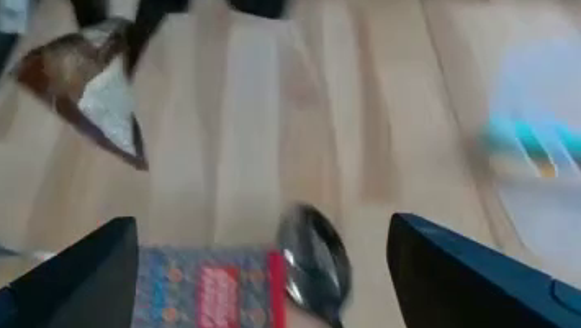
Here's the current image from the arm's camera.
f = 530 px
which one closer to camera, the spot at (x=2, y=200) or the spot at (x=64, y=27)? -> the spot at (x=2, y=200)
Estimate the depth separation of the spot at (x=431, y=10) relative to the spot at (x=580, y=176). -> 13.2 centimeters
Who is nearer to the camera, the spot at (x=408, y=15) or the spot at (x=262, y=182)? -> the spot at (x=262, y=182)
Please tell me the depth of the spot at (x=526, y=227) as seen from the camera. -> 38.1 centimeters
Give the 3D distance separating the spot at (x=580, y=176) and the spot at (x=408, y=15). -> 21.7 centimeters
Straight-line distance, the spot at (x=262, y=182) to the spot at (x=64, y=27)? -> 25.2 centimeters
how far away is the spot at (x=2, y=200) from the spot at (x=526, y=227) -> 35.8 centimeters
